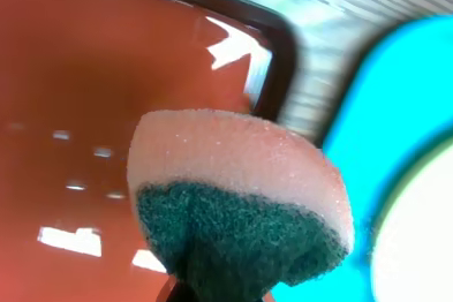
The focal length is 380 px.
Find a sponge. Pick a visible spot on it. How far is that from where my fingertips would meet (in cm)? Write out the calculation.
Where the fingertips would meet: at (209, 287), depth ≈ 9.5 cm
Sponge: at (239, 197), depth ≈ 7.0 cm
Ahead = object depth − fingertip depth = 7.0 − 9.5 = -2.5 cm
Right of the fingertips ≈ 0.6 cm
Down from the fingertips ≈ -2.6 cm
Straight-line distance = √(ahead² + right² + down²) = √((-2.5)² + 0.6² + (-2.6)²) = 3.7 cm
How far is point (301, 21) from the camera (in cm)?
21.2
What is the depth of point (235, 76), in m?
0.214
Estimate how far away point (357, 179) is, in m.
0.247
